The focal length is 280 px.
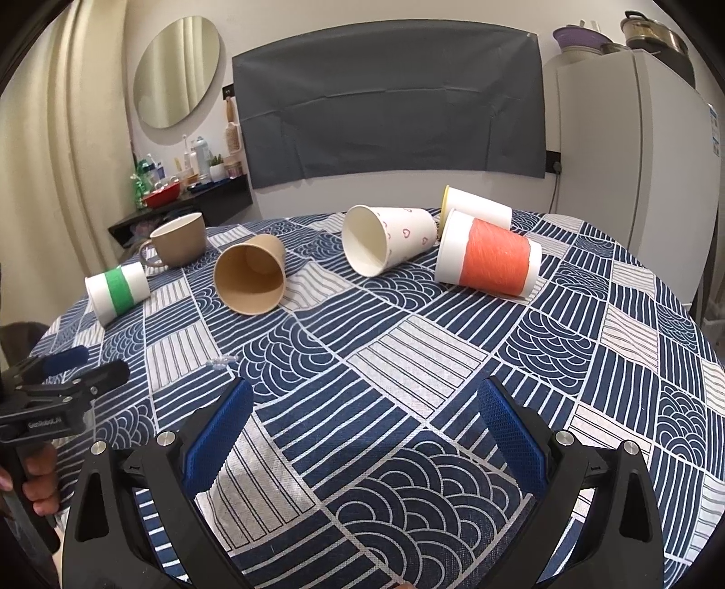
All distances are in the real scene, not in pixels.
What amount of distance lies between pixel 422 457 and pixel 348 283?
0.191 meters

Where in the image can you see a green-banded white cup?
(117, 291)

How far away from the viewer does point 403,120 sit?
0.801m

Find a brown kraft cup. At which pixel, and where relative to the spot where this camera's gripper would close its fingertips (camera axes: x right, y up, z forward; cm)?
[251,280], offset (-12.1, 6.0, 15.8)

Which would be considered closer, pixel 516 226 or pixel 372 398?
pixel 372 398

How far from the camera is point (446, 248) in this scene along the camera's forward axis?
224 millimetres

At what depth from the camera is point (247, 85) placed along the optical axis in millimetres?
770

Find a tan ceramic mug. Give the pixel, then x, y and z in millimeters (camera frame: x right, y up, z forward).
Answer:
[177,239], at (-284, 96, 355)

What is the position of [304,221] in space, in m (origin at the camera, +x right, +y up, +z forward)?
(-0.104, 0.146, 0.487)

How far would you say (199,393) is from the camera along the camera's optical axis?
17.5 centimetres

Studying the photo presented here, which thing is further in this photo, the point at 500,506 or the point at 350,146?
the point at 350,146

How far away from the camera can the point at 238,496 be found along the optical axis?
4.41 inches

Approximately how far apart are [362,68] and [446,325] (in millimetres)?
956

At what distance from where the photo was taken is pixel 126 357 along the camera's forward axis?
0.211 m

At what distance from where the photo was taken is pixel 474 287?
9.50 inches

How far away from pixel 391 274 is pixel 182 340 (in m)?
0.226

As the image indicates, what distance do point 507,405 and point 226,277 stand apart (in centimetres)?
25.5

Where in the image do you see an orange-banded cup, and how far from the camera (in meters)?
(490, 255), 0.214 meters

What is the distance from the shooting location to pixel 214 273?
0.230 metres

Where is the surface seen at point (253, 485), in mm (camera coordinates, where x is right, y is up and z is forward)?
(-59, -100, 118)

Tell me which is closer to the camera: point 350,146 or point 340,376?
point 340,376

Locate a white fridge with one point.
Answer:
(634,136)
